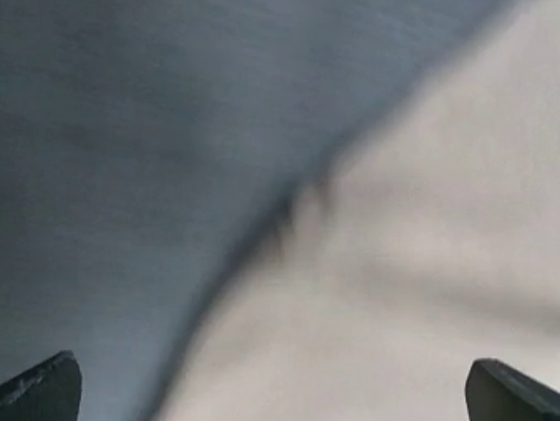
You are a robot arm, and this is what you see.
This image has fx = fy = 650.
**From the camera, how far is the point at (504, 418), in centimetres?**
I'd say 12.0 cm.

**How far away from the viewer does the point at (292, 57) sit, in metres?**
The depth is 0.194 m.

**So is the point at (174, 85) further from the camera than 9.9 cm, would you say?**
Yes.

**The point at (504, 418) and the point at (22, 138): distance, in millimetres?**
Looks like 139 mm.

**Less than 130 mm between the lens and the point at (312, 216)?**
No.

